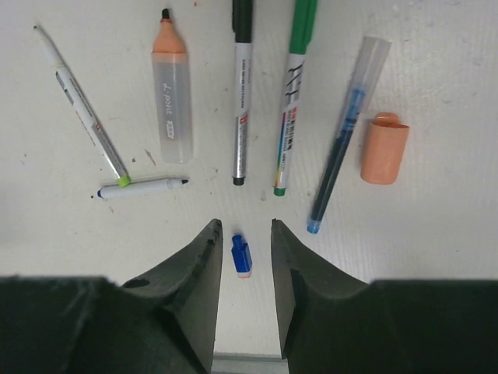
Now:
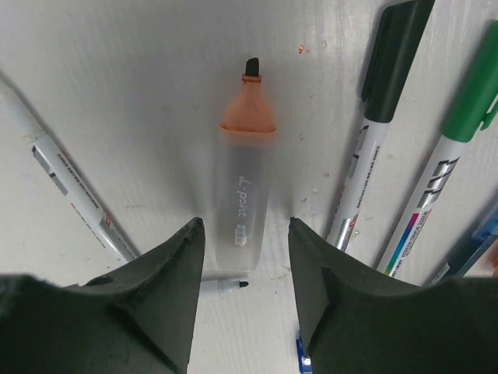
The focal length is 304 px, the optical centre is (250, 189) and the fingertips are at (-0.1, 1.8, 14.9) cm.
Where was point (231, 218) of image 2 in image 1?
[163, 117]
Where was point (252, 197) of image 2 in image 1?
[174, 99]
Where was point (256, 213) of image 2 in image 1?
[178, 112]
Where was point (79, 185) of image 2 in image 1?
[81, 100]
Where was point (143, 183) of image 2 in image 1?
[117, 100]
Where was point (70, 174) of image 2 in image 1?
[76, 92]
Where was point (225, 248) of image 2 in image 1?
[164, 142]
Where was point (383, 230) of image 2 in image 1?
[273, 134]
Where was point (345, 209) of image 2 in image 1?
[235, 110]
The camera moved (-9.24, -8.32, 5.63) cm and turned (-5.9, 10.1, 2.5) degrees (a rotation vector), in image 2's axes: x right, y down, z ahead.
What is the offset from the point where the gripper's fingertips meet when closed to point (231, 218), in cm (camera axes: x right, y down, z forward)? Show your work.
Same point in image 1: (163, 117)
Lens distortion: small
With the camera's turn undone = (163, 117) rotated by (5.9, -10.1, -2.5) degrees = (93, 82)
Parallax in x = 93 - 231 = -138 px
Pixels from centre = 93 - 250 = -157 px
Depth = (focal length · move right - pixels from centre · move ahead) / parallax = (304 · (-9.24) - (-157) · 5.63) / (-138) = (-2808.96 - (-883.91)) / (-138) = -1925.05 / (-138) = 13.9 cm
Right of the camera = (x - centre x) · depth / focal length = (231 - 250) · 13.9 / 304 = -0.9 cm
Down from the camera = (y - centre y) · depth / focal length = (218 - 189) · 13.9 / 304 = 1.3 cm
From the fingertips = (right, down, depth) - fingertips = (-0.9, 1.3, 13.9) - (-0.1, 1.8, 14.9) = (-0.8, -0.5, -1.0) cm
Between the fingers? yes
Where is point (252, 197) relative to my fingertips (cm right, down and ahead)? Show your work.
Same point in image 1: (174, 99)
Lens distortion: small
With the camera's turn undone = (174, 99) rotated by (5.9, -10.1, -2.5) degrees = (104, 61)
Parallax in x = 104 - 252 = -148 px
Pixels from centre = 104 - 250 = -146 px
Depth = (focal length · move right - pixels from centre · move ahead) / parallax = (304 · (-9.24) - (-146) · 5.63) / (-148) = (-2808.96 - (-821.98)) / (-148) = -1986.98 / (-148) = 13.4 cm
Right of the camera = (x - centre x) · depth / focal length = (252 - 250) · 13.4 / 304 = 0.1 cm
Down from the camera = (y - centre y) · depth / focal length = (197 - 189) · 13.4 / 304 = 0.4 cm
From the fingertips = (right, down, depth) - fingertips = (0.1, 0.4, 13.4) - (-0.1, 1.8, 14.9) = (0.2, -1.4, -1.5) cm
Between the fingers? no
